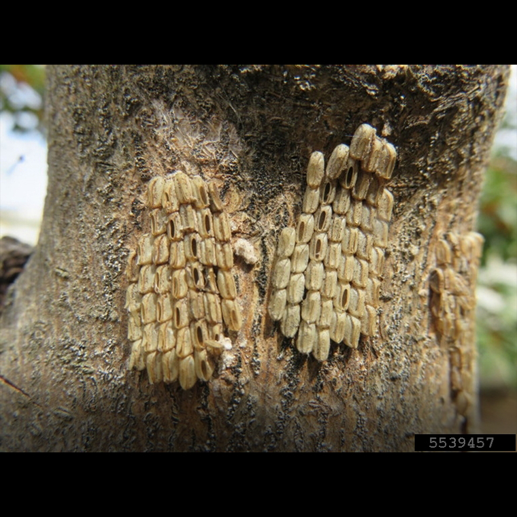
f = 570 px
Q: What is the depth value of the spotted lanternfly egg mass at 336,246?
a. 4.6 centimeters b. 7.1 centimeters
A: a.
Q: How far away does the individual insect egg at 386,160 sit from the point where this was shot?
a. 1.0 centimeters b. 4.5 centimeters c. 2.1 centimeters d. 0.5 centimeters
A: b.
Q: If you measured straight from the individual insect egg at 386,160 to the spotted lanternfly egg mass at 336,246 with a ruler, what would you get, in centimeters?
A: 0.8 centimeters
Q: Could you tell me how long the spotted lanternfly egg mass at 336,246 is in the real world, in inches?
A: 0.7 inches
